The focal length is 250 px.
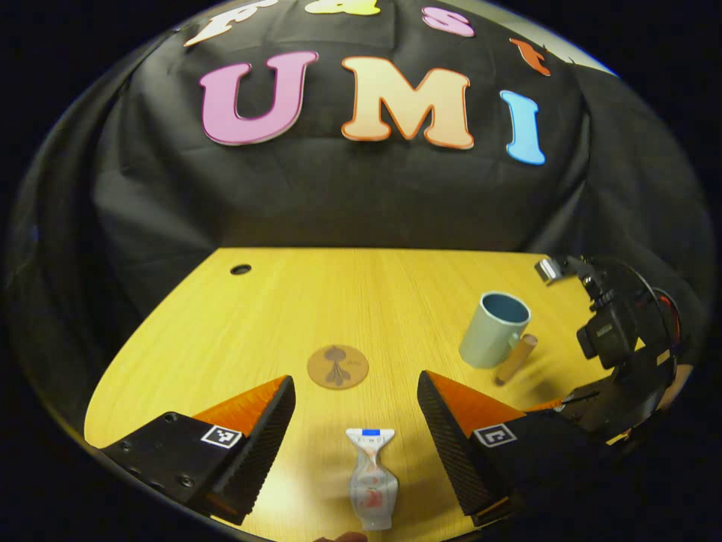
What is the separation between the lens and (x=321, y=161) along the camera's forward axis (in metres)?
0.509

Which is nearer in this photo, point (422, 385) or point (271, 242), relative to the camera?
point (422, 385)

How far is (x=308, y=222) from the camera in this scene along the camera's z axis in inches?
23.55

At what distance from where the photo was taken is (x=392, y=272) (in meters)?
0.540

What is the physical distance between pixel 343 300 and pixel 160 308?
0.371 meters

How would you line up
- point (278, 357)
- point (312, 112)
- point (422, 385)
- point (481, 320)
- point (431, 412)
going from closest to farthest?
point (431, 412) → point (422, 385) → point (481, 320) → point (278, 357) → point (312, 112)

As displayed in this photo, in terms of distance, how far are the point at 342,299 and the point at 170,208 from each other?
0.556m

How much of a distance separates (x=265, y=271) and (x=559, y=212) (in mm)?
941

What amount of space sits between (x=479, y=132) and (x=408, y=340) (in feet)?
1.960

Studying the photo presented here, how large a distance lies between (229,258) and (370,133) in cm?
50.1

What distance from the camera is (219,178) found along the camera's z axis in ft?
1.626

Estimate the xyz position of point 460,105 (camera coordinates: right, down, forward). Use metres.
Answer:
(0.255, -0.480, 0.436)

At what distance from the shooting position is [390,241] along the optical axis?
645mm

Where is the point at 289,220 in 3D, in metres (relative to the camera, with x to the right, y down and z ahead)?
(-0.185, -0.149, 0.590)

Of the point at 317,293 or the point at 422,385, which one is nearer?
the point at 422,385

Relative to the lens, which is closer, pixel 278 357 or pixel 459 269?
pixel 278 357

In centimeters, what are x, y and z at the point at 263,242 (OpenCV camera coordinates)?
(-26.8, -9.2, 62.1)

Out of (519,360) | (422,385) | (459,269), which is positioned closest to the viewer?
(422,385)

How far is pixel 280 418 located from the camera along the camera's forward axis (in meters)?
0.095

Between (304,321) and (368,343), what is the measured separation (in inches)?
4.34

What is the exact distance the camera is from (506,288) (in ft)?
1.569

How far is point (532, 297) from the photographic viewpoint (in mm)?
445

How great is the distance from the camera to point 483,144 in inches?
19.43
